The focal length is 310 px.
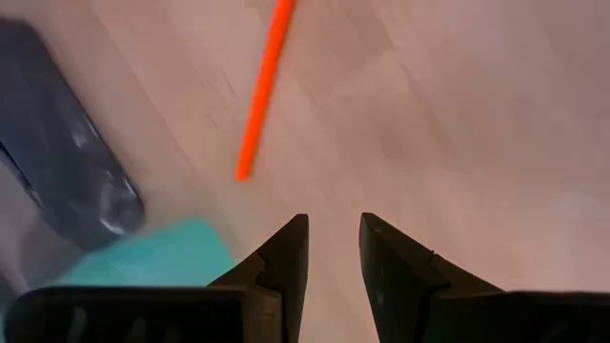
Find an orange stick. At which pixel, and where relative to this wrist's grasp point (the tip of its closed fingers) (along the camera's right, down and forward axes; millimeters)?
(262, 90), offset (-34, -63, 52)

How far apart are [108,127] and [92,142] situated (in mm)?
20

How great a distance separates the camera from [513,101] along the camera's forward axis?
0.121 m

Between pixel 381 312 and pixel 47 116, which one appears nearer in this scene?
pixel 381 312

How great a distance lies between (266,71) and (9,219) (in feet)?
1.110

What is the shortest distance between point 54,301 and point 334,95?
133 millimetres

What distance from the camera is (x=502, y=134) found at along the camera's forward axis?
126 millimetres

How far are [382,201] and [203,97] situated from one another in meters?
0.119

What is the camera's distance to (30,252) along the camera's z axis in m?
0.326

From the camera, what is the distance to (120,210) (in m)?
0.247

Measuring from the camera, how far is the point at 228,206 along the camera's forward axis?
0.660 ft

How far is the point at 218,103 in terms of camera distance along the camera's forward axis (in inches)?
7.06

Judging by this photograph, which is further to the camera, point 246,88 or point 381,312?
point 246,88

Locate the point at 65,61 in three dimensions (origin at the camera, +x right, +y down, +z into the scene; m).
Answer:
(-0.176, -0.082, 0.221)

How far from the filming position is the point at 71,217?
0.279 metres

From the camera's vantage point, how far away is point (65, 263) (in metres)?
0.312

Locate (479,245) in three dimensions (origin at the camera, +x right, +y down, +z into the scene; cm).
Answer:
(8.1, 3.3, 14.4)
